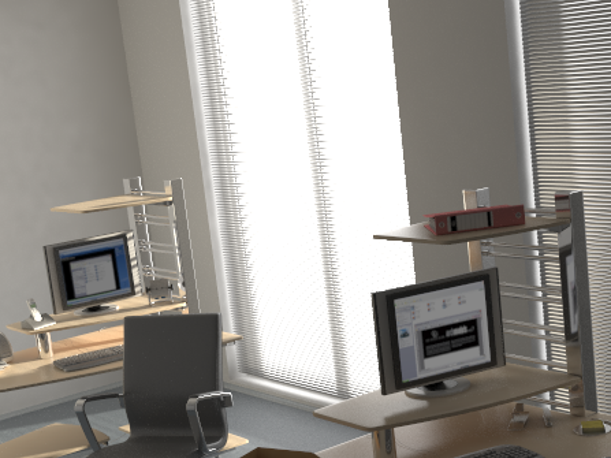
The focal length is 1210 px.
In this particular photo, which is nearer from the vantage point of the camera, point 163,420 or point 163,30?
point 163,420

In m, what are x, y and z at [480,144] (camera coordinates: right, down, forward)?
(0.84, -0.40, 5.84)

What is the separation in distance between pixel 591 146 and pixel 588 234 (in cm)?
40

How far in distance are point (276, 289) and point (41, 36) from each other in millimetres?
2316

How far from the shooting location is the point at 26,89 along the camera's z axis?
803 centimetres

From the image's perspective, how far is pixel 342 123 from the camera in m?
6.76

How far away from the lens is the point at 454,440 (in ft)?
14.2

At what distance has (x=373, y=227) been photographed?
6.71m

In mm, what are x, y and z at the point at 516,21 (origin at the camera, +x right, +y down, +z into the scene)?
(962, -946, 5617)

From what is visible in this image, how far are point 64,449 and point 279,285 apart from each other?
189 cm

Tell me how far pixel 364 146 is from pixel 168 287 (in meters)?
1.32

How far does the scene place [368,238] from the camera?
676 cm

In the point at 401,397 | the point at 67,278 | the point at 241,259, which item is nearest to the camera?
the point at 401,397

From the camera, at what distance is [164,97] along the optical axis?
8.13 meters

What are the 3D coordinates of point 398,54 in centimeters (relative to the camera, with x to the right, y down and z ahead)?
(47, -88, 620)

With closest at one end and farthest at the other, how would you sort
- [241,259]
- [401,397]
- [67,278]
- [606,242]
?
[401,397] < [606,242] < [67,278] < [241,259]

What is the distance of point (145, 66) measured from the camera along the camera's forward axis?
826cm

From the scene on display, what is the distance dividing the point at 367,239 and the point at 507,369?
7.49 feet

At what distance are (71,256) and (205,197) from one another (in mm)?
1600

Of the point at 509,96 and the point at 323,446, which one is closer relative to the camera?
the point at 509,96

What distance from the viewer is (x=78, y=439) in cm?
641

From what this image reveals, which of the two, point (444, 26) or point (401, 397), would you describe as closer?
point (401, 397)

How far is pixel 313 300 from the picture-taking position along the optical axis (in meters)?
7.31
